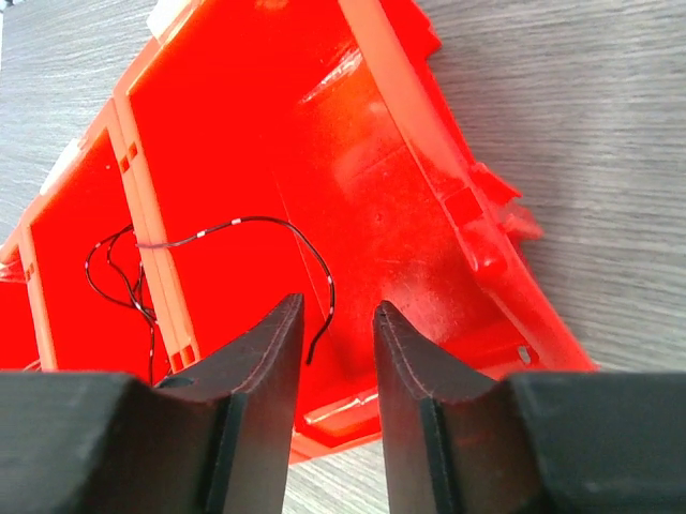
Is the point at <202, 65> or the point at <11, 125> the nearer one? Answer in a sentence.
From the camera's viewpoint, the closer of the point at <202, 65> and the point at <11, 125> is the point at <202, 65>.
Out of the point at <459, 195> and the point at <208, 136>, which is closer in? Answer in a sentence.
Of the point at <208, 136> and the point at <459, 195>, the one nearer the lens is the point at <459, 195>.
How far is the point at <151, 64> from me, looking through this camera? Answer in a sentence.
In this image, the depth of the point at <151, 64> is roughly 17 centimeters.
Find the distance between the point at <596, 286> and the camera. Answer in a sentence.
The point at <596, 286> appears at a camera distance of 15 centimeters.
